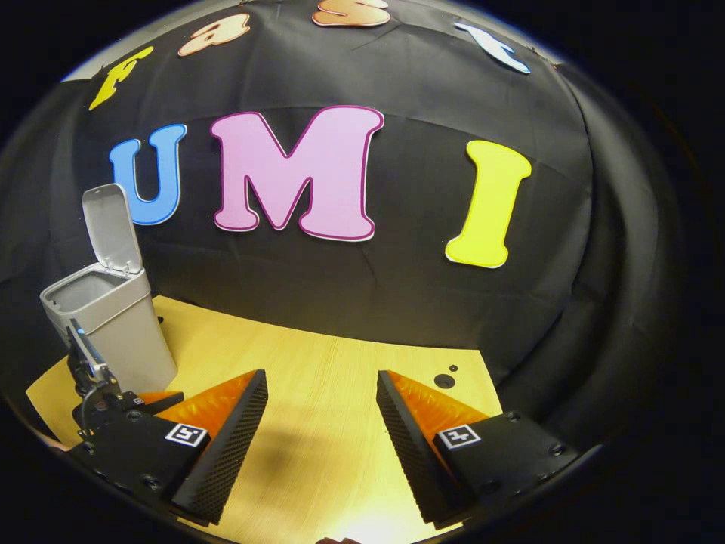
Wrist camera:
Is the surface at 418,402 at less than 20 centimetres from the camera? yep
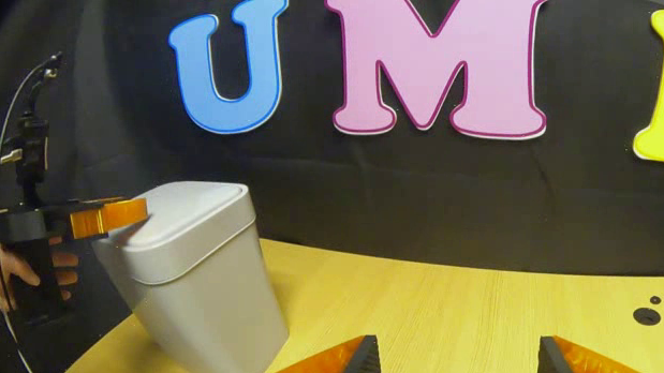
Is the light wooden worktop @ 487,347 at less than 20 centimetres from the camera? nope
